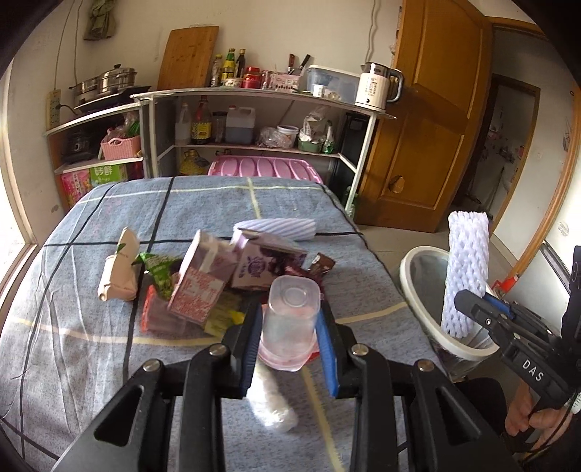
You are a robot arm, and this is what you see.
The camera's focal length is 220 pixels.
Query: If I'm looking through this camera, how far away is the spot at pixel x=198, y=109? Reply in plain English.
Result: From where the picture was taken, the spot at pixel x=198, y=109 is about 0.935 meters away.
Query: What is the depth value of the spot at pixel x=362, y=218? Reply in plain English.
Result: The range from the camera to the spot at pixel x=362, y=218 is 1.354 meters.
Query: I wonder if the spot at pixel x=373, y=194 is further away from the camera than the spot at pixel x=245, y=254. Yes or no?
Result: yes
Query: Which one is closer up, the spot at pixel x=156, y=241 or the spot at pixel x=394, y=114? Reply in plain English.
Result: The nearer to the camera, of the spot at pixel x=156, y=241 and the spot at pixel x=394, y=114, is the spot at pixel x=156, y=241.
